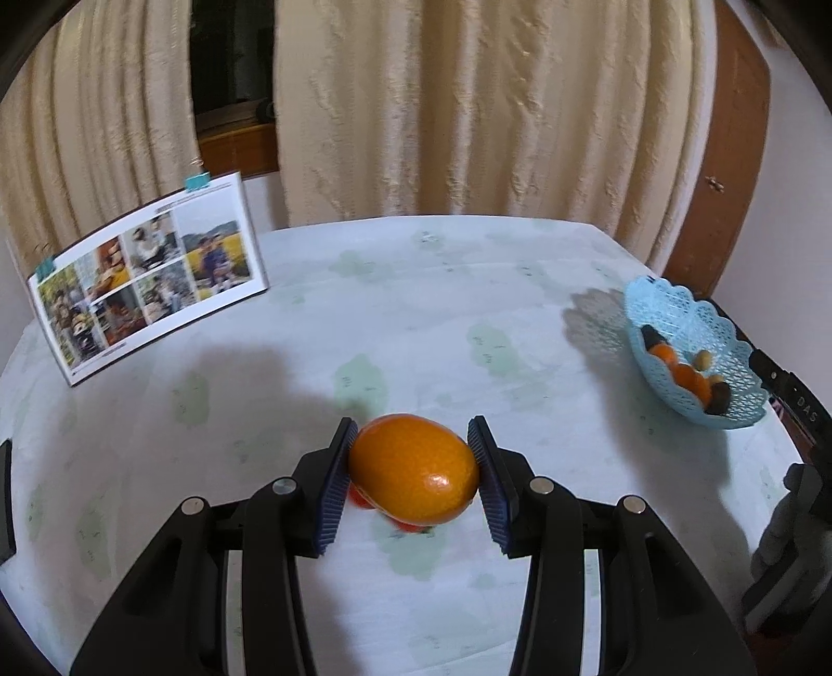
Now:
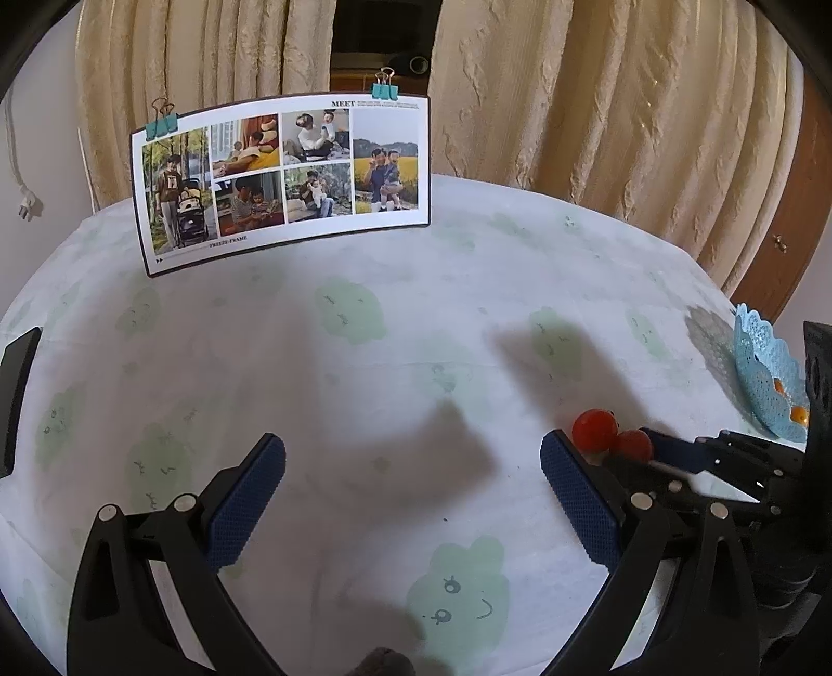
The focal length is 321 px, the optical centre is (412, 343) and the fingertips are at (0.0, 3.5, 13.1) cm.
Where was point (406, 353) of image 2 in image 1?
[222, 430]
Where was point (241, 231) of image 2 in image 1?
[120, 339]
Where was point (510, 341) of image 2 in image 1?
[312, 402]
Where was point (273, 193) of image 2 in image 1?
[133, 303]
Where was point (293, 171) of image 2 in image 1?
[142, 280]
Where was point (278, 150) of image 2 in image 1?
[127, 266]
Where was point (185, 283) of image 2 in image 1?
[92, 390]
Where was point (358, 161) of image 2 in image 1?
[190, 254]
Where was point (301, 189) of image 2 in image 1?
[152, 294]
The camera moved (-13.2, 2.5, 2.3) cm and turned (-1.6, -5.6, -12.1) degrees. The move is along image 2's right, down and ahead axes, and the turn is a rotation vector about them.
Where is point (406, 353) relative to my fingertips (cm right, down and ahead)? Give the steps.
Same point in image 1: (222, 430)
Lens distortion: too large to triangulate
Depth by eye ≈ 20.0 cm
Right of the camera = (x - centre x) · depth / focal length = (406 - 412) · 20.0 / 321 = -0.4 cm
Down from the camera = (y - centre y) · depth / focal length = (353 - 343) · 20.0 / 321 = 0.6 cm
From the fingertips = (right, down, depth) - fingertips = (-0.4, 0.6, 20.0) - (0.0, 3.5, 13.1) = (-0.4, -2.9, 6.9) cm
Would closing now pinch that exact spot? no
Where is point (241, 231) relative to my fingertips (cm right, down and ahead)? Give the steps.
Same point in image 1: (120, 339)
Lens distortion: too large to triangulate
Depth by eye ≈ 24.9 cm
Right of the camera ≈ -15.6 cm
Down from the camera ≈ -10.2 cm
From the fingertips = (right, down, depth) - fingertips = (-15.6, -10.2, 24.9) - (0.0, 3.5, 13.1) = (-15.6, -13.7, 11.8) cm
Would closing now pinch that exact spot? no
